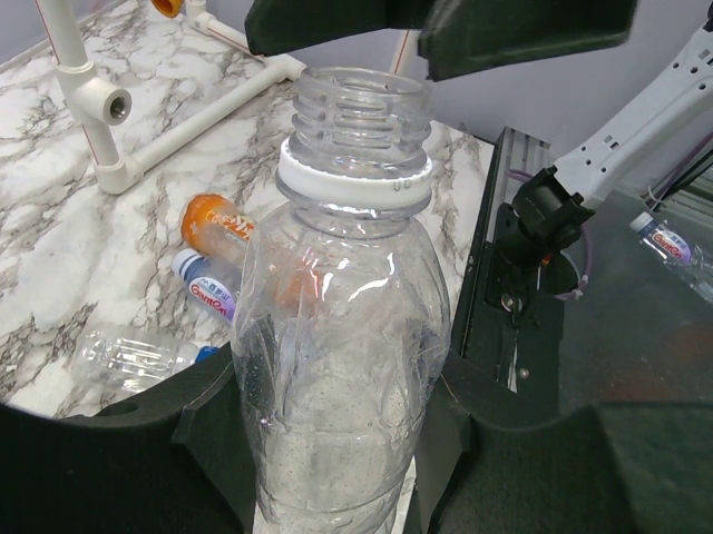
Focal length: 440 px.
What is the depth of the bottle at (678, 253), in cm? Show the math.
Actual size: about 4.7 cm
Edge pixels: (667, 267), (688, 243)
Size in pixels = sqrt((688 - 667)^2 + (267 - 243)^2) = 32 px
Depth = focal length * actual size / size in pixels = 440 * 4.7 / 32 = 64.6 cm
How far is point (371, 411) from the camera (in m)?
0.09
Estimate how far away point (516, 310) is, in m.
0.58
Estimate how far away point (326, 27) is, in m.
0.18
